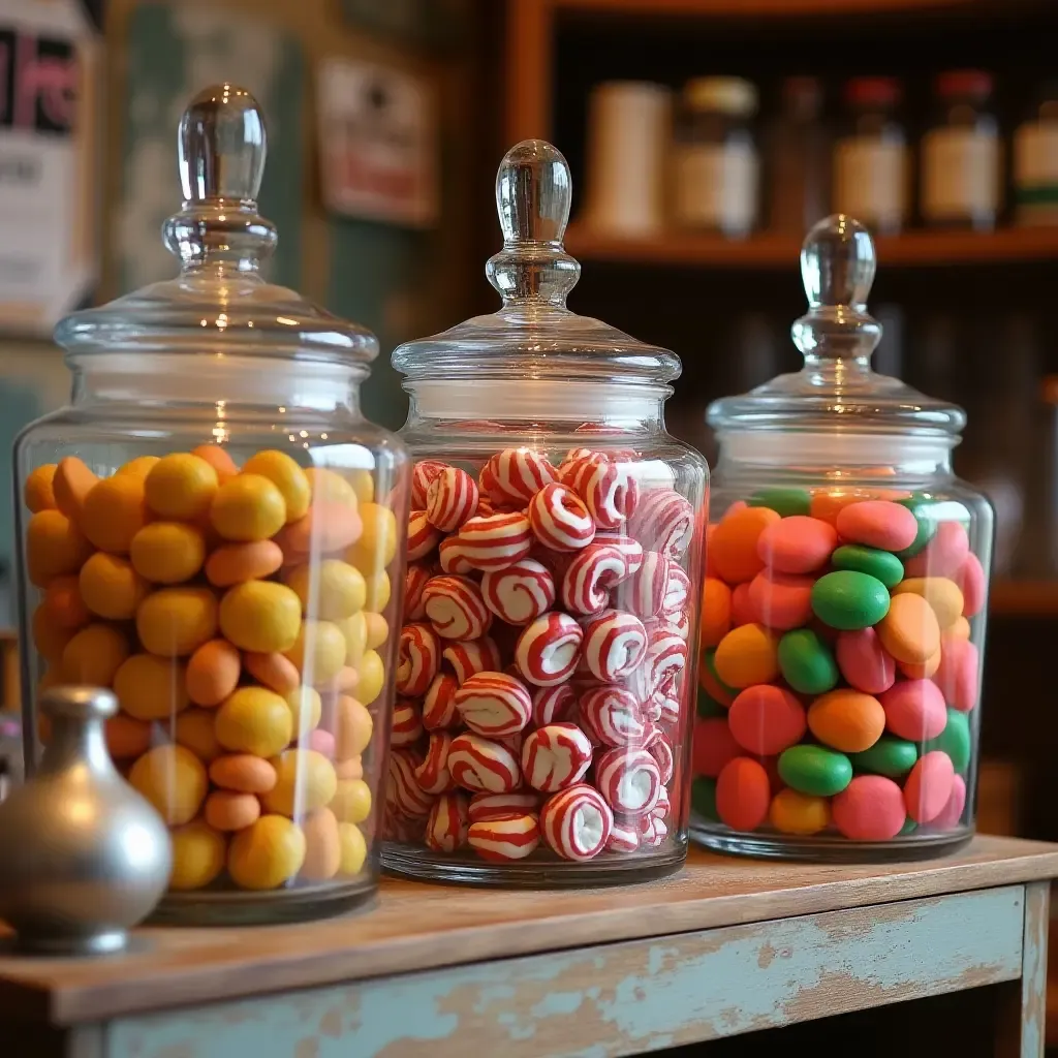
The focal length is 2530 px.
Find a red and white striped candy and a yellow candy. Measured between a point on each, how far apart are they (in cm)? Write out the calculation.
Red and white striped candy: at (548, 650), depth ≈ 94.3 cm
Yellow candy: at (261, 617), depth ≈ 85.2 cm
Offset across the image ≈ 9.9 cm
Depth offset = 94.3 - 85.2 = 9.1 cm
Distance = √(offset across the image² + depth offset²) = √(9.9² + 9.1²) = 13.4 cm
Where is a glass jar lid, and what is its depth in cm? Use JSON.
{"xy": [217, 261], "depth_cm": 93.7}
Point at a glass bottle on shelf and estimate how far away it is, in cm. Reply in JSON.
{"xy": [962, 152], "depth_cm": 207.7}
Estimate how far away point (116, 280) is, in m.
1.954
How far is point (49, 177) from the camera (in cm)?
189.2
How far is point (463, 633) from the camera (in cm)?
96.0
